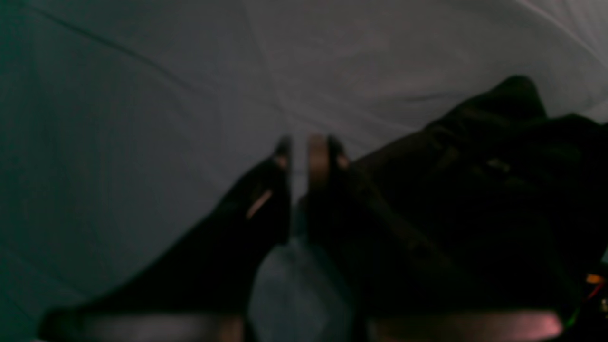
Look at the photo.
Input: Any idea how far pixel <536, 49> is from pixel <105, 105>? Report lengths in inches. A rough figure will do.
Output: 13 in
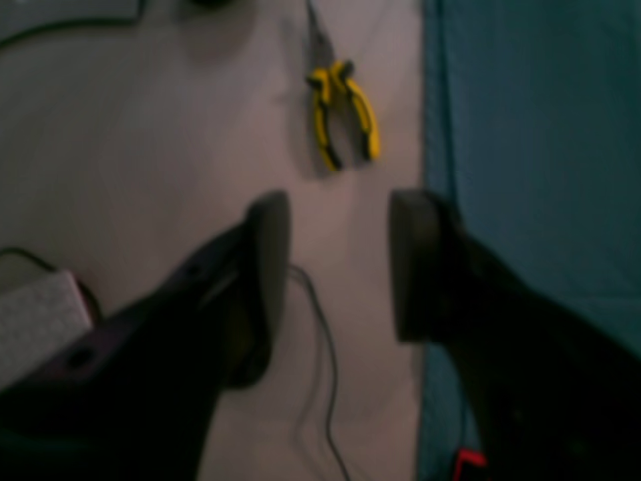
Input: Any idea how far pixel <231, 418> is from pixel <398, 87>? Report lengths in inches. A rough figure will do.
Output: 14 in
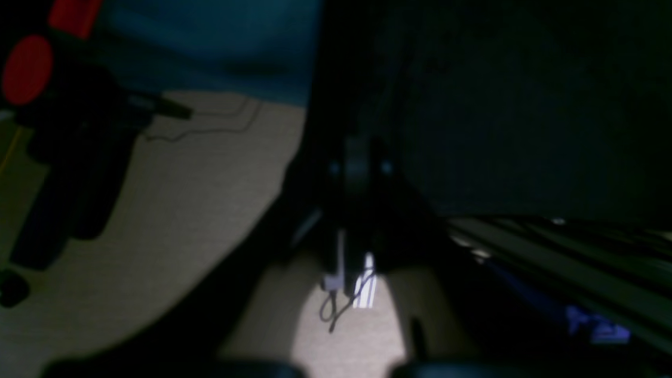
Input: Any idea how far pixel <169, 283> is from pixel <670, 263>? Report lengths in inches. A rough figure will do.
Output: 39 in
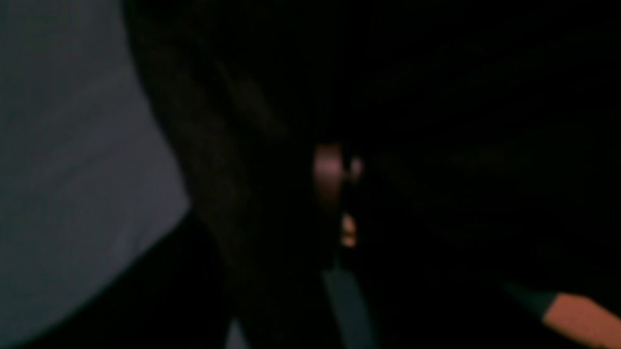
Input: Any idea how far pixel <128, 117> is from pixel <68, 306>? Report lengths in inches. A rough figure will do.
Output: 4 in
